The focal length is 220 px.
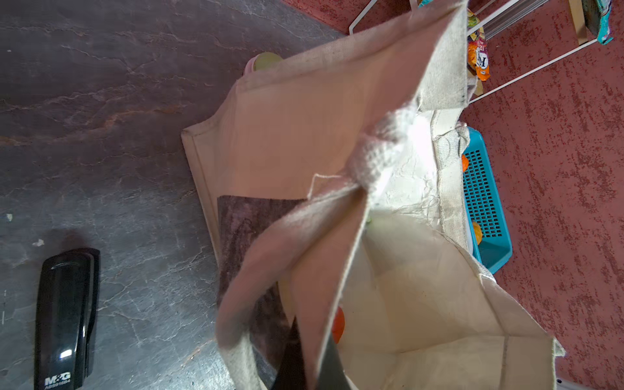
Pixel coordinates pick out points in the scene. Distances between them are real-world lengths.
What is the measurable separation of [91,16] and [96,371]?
35.2 cm

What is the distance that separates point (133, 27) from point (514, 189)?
0.906m

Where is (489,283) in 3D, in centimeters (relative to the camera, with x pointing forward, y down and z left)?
(19.8, 7.6, -16.3)

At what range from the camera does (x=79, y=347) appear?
0.576 feet

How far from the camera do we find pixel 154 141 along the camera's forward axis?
0.264 m

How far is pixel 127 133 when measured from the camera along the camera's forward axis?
250 mm

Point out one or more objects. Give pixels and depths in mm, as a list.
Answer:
- cloth (324,304): 70 mm

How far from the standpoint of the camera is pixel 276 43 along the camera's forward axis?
40.8 cm

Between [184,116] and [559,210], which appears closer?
[184,116]

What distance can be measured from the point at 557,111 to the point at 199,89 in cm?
82.4

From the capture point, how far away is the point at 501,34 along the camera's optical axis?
634 millimetres

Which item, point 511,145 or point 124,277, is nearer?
point 124,277

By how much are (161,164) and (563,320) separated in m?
0.954

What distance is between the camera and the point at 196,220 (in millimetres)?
273

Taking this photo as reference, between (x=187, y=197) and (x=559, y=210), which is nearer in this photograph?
(x=187, y=197)

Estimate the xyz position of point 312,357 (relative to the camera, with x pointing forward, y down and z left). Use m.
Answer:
(0.065, 0.045, -0.001)

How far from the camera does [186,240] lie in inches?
10.33

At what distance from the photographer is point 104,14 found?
0.854 ft
